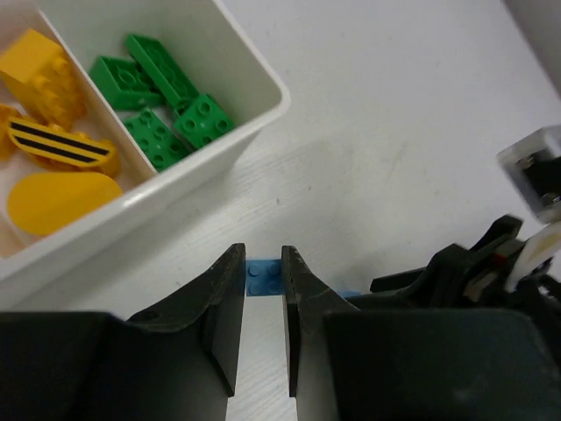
Could you check which is nearer to the camera, the spot at pixel <222, 379> or the spot at pixel <290, 74>?

the spot at pixel <222, 379>

What's the distance between the spot at pixel <465, 57> and the spot at pixel <290, 142>?

about 27.7 cm

Compare the depth of the spot at pixel <465, 57> and the spot at pixel <286, 245>. Which is farther?

the spot at pixel <465, 57>

